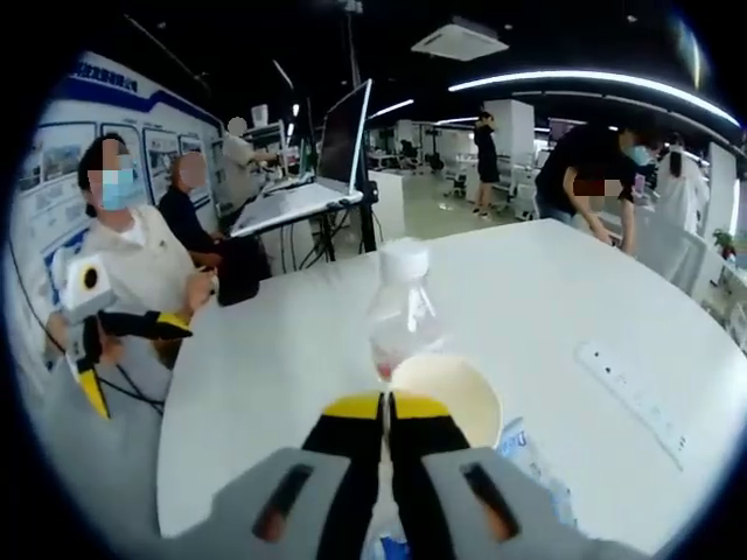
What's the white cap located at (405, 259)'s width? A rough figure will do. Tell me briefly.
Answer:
About 3 centimeters across.
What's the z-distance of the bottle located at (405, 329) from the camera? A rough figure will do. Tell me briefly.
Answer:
Roughly 16 centimeters from the viewpoint.
